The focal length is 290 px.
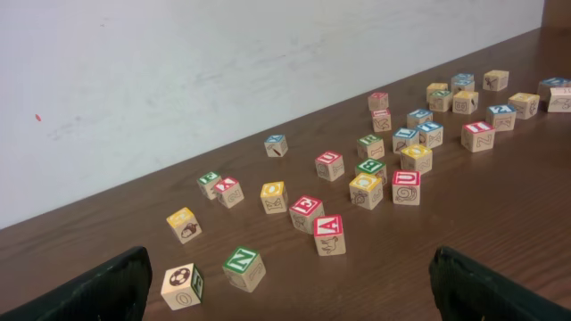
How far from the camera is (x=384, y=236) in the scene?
0.316 m

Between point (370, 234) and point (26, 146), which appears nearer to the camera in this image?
point (370, 234)

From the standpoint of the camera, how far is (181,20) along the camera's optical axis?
0.513m

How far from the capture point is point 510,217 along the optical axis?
29.9cm

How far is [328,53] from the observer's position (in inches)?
24.99

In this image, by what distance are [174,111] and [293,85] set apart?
0.837 feet

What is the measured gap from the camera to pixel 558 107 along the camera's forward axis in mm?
436

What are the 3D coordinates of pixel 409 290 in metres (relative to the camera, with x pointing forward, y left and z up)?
(0.258, -0.109, -0.116)

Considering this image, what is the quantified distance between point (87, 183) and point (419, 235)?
58.9cm

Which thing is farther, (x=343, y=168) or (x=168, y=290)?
(x=343, y=168)

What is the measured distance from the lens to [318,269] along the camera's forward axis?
11.78 inches

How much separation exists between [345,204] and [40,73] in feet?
1.738

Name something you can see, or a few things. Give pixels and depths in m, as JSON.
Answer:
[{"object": "soccer-ball cube", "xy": [182, 285], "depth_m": 0.282}]

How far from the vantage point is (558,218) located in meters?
0.285

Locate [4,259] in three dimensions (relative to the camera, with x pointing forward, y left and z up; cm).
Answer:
(44.7, 44.1, -15.3)

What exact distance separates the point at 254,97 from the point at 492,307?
58.7cm

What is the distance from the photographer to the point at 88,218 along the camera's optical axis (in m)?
0.495

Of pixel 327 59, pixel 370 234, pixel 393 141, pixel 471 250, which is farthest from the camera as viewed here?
pixel 327 59
